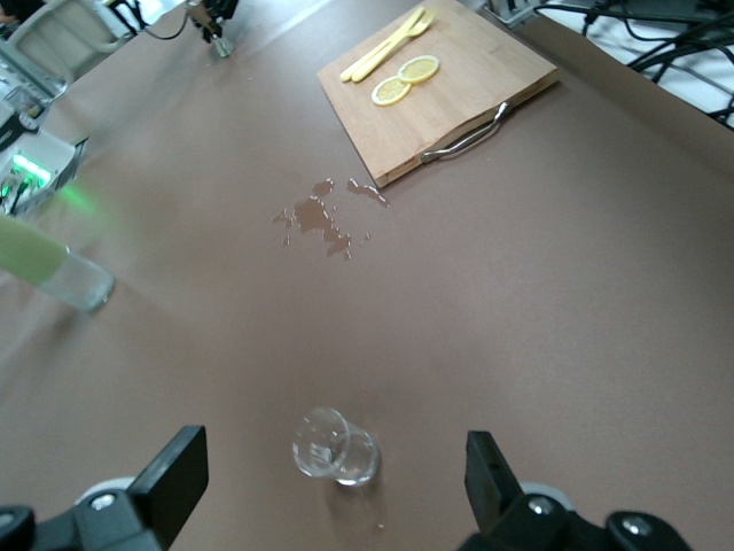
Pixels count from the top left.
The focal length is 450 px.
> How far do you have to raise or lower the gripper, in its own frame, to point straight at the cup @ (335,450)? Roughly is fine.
Down by 11 centimeters.
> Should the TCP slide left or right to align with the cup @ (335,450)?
Left.
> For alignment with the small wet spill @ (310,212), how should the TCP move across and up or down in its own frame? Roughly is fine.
Left by 6 centimeters / up by 9 centimeters.
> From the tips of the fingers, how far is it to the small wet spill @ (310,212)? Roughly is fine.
Around 44 centimeters.
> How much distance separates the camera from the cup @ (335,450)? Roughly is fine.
Around 37 centimeters.
